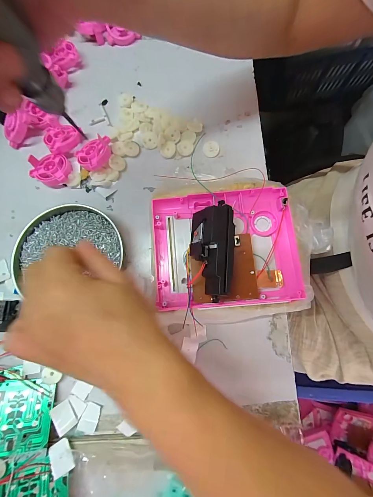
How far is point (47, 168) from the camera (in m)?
0.310
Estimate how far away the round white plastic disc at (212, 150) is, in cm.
33.3
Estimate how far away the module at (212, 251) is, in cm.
24.3
